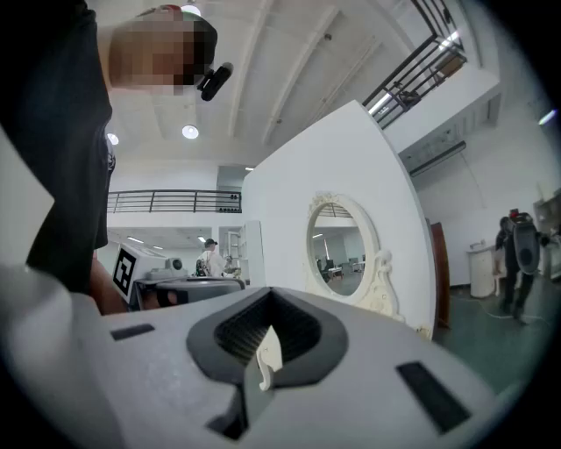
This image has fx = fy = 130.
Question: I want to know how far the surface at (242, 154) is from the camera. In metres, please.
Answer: 4.640 m

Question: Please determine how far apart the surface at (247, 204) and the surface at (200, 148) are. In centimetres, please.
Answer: 317.6 cm

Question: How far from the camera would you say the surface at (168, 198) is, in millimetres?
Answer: 3255 mm

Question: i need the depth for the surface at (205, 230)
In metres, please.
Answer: 3.592 m

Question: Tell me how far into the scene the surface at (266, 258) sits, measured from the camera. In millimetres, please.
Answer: 1928 mm

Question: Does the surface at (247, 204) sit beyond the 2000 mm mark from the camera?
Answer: yes

